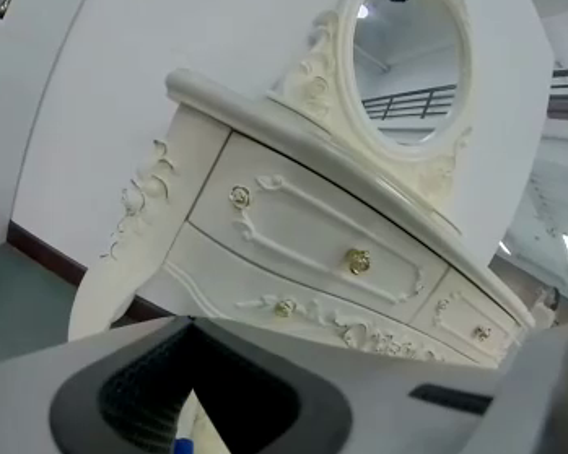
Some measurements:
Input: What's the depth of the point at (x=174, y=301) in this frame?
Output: 783 millimeters
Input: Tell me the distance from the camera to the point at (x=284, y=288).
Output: 308 millimeters
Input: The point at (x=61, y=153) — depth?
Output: 521 millimeters
